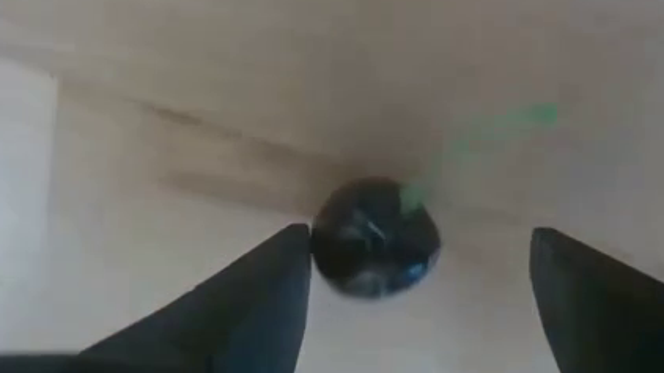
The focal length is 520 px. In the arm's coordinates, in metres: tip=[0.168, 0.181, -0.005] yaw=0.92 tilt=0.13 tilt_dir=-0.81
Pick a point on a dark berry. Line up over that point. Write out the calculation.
Dark berry: pixel (373, 241)
Going straight down, the gripper lands at: (429, 243)
Gap right in the image ≈ -0.012 m
Gap up in the image ≈ 0.007 m
Image right, in the arm's axes = (cos(yaw), sin(yaw)) = (cos(0.92), sin(0.92)) = (0.606, 0.796)
Image up, in the arm's axes = (-sin(yaw), cos(yaw)) = (-0.796, 0.606)
Move = gap right × image right + gap up × image up = -0.012 × (0.606, 0.796) + 0.007 × (-0.796, 0.606) = (-0.013, -0.005) m
Goal = tip + move = (0.168, 0.181) + (-0.013, -0.005) = (0.155, 0.176) m
Length of the move = √((-0.013)² + (-0.005)²) = 0.014 m
Already lined up (within 0.02 m)? 0.014 < 0.02, so yes
